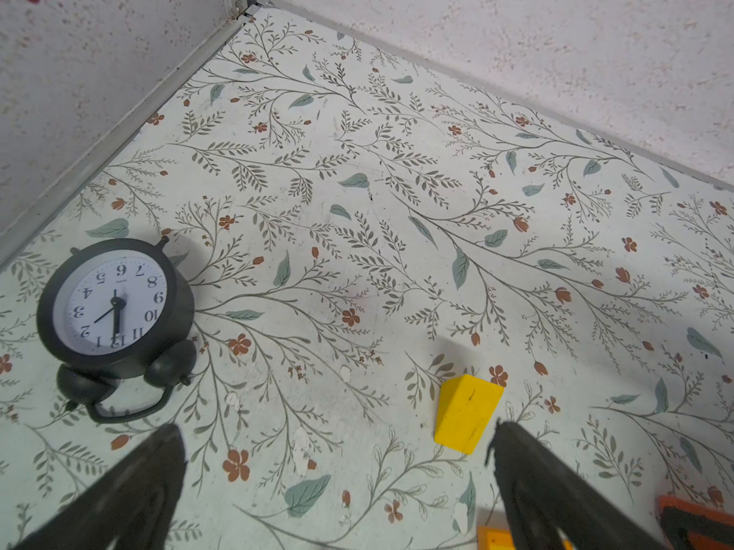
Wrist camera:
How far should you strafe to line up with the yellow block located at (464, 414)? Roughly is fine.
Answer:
right by 9 cm
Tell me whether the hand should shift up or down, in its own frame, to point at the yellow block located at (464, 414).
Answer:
down
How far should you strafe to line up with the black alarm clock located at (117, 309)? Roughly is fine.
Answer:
left by 15 cm
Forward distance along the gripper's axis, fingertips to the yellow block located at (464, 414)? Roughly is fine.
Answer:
around 10 cm
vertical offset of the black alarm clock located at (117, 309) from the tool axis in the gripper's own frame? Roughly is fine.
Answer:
down by 5 cm
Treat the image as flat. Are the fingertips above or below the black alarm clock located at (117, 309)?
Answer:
below
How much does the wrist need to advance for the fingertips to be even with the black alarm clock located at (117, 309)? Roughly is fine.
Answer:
around 13 cm
